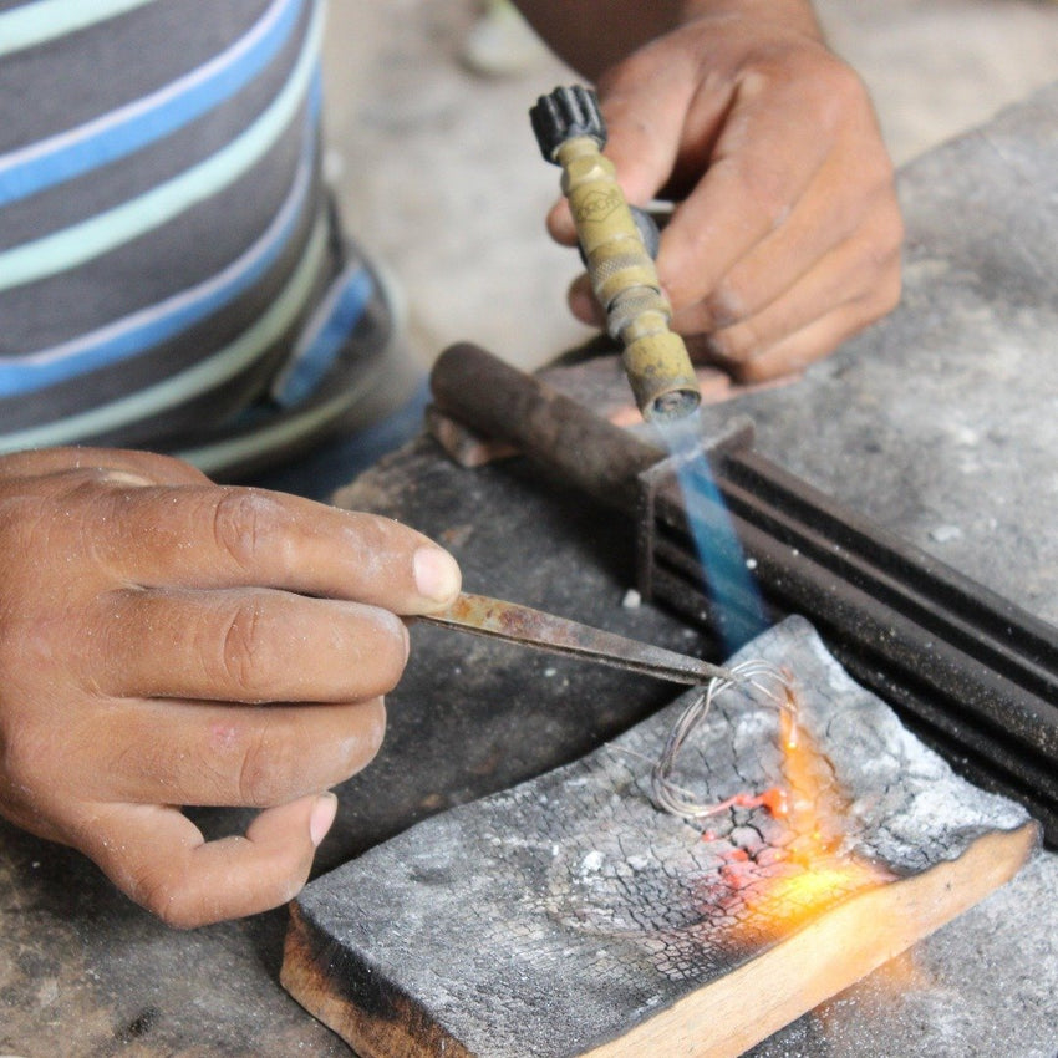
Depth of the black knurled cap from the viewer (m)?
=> 0.49 metres
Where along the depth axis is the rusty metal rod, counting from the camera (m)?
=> 0.54 metres
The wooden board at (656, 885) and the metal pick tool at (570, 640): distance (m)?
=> 0.06 metres
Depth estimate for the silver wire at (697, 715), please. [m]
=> 0.47 metres
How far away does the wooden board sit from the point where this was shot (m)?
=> 0.44 metres
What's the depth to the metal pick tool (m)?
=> 0.45 metres
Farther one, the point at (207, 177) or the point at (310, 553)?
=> The point at (207, 177)
